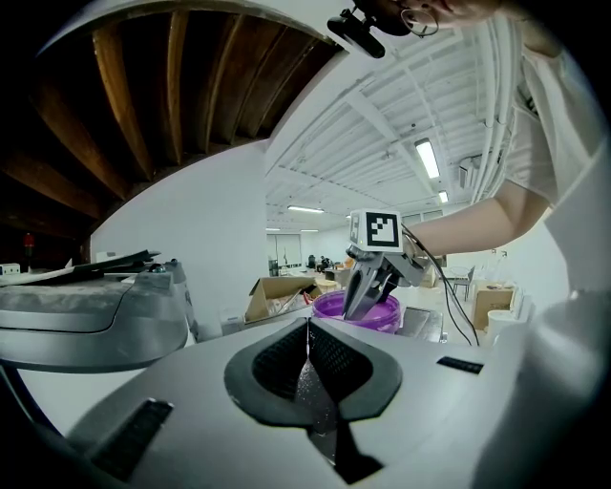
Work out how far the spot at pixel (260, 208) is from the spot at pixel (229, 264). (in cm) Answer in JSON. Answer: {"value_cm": 69}
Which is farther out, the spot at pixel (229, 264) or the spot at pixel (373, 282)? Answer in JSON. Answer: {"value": "spot at pixel (229, 264)"}
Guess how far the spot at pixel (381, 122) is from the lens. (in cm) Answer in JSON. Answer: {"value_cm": 114}
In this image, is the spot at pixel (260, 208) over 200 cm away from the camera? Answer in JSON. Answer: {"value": false}
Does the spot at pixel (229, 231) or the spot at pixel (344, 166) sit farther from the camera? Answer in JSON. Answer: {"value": "spot at pixel (344, 166)"}
